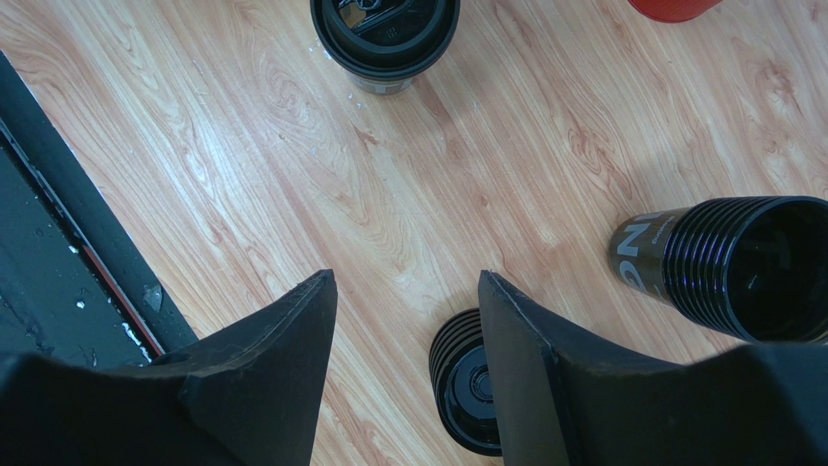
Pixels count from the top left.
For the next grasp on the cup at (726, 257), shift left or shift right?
right

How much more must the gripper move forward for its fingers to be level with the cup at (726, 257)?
approx. 0.053 m

